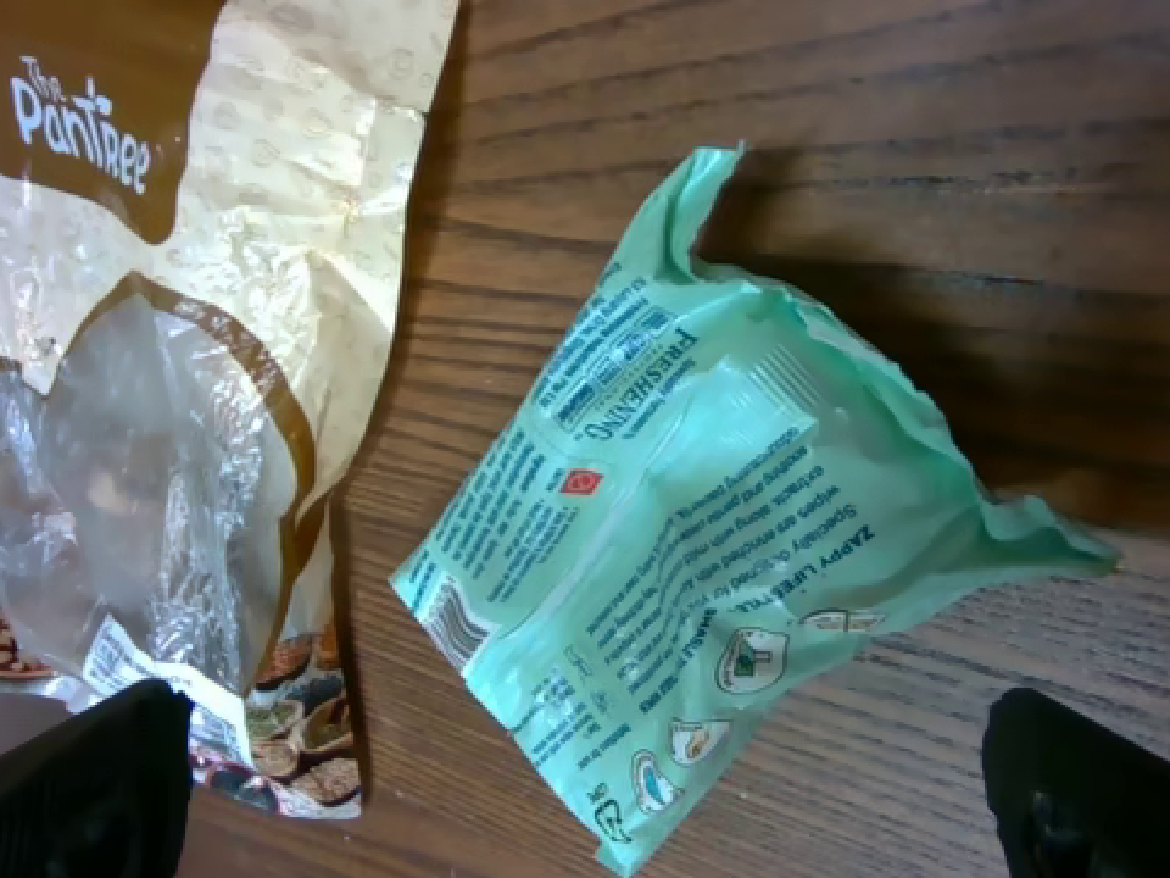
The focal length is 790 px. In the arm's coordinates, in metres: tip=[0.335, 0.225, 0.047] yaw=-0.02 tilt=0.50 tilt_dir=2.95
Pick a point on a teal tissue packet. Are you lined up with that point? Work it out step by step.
Teal tissue packet: pixel (720, 515)
Going straight down, the gripper lands at: (676, 637)
Error right in the picture ≈ 0.006 m
Error up in the picture ≈ 0.020 m
Picture right, in the arm's axes = (cos(yaw), sin(yaw)) = (cos(-0.02), sin(-0.02)) = (1.000, -0.020)
Picture up, in the arm's axes = (-sin(yaw), cos(yaw)) = (0.020, 1.000)
Move = error right × picture right + error up × picture up = 0.006 × (1.000, -0.020) + 0.020 × (0.020, 1.000) = (0.006, 0.020) m
Target = tip + move = (0.335, 0.225) + (0.006, 0.020) = (0.341, 0.245) m
Distance to move = √(0.006² + 0.020²) = 0.021 m
Lined up (within 0.02 m)? 0.021 ≥ 0.02, so no
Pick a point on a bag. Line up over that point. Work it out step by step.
Bag: pixel (179, 137)
Going straight down, the gripper lands at: (676, 637)
Error right in the picture ≈ -0.109 m
Error up in the picture ≈ 0.067 m
Picture right, in the arm's axes = (cos(yaw), sin(yaw)) = (cos(-0.02), sin(-0.02)) = (1.000, -0.020)
Picture up, in the arm's axes = (-sin(yaw), cos(yaw)) = (0.020, 1.000)
Move = error right × picture right + error up × picture up = -0.109 × (1.000, -0.020) + 0.067 × (0.020, 1.000) = (-0.108, 0.069) m
Target = tip + move = (0.335, 0.225) + (-0.108, 0.069) = (0.227, 0.294) m
Distance to move = √((-0.108)² + 0.069²) = 0.128 m
Lined up already (within 0.02 m)? 0.128 ≥ 0.02, so no
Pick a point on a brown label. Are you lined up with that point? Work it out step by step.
Brown label: pixel (91, 62)
Going straight down, the gripper lands at: (676, 637)
Error right in the picture ≈ -0.135 m
Error up in the picture ≈ 0.081 m
Picture right, in the arm's axes = (cos(yaw), sin(yaw)) = (cos(-0.02), sin(-0.02)) = (1.000, -0.020)
Picture up, in the arm's axes = (-sin(yaw), cos(yaw)) = (0.020, 1.000)
Move = error right × picture right + error up × picture up = -0.135 × (1.000, -0.020) + 0.081 × (0.020, 1.000) = (-0.133, 0.084) m
Target = tip + move = (0.335, 0.225) + (-0.133, 0.084) = (0.202, 0.309) m
Distance to move = √((-0.133)² + 0.084²) = 0.157 m
Lined up (within 0.02 m)? 0.157 ≥ 0.02, so no
